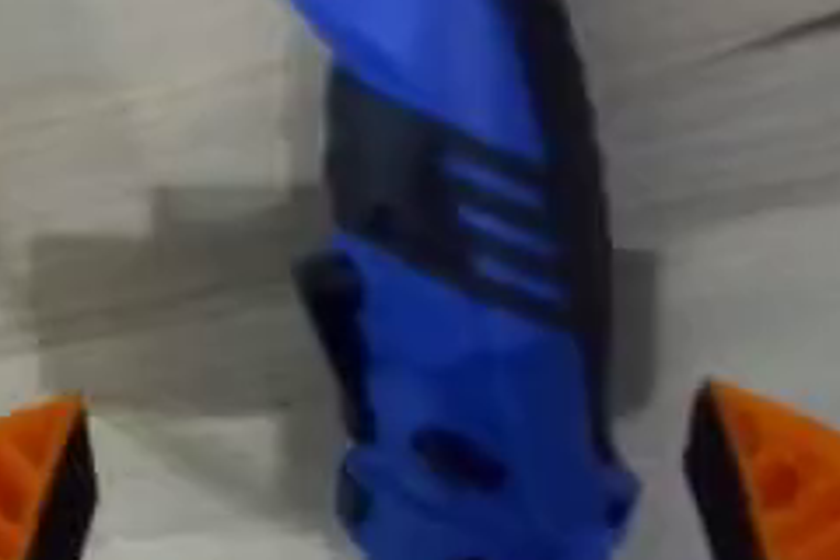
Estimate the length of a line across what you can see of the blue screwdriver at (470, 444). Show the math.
True size ~ 4.7 cm
Endpoints: (345, 459), (606, 428)
Size in the image = sqrt((606 - 345)**2 + (459 - 428)**2) = 263 px
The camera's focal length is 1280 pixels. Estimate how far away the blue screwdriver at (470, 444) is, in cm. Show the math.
Depth = focal length * true size / size in the image = 1280 * 4.7 / 263 = 22.9 cm
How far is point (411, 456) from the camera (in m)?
0.22
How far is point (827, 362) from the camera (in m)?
0.26
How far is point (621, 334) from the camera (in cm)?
25.4
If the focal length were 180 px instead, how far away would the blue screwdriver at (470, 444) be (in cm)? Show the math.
Depth = focal length * true size / size in the image = 180 * 4.7 / 263 = 3.2 cm
